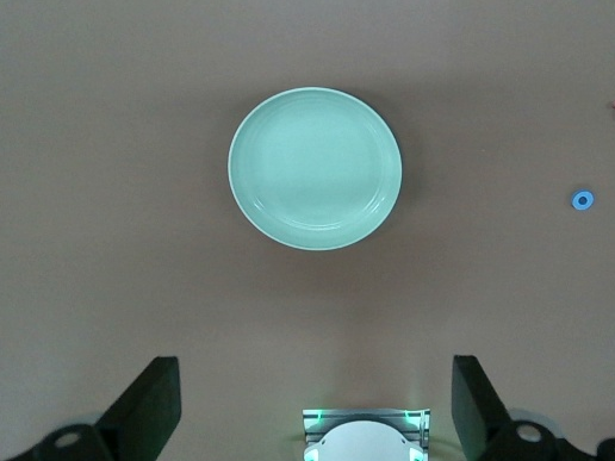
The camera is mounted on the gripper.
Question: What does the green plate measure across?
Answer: 7.7 inches.

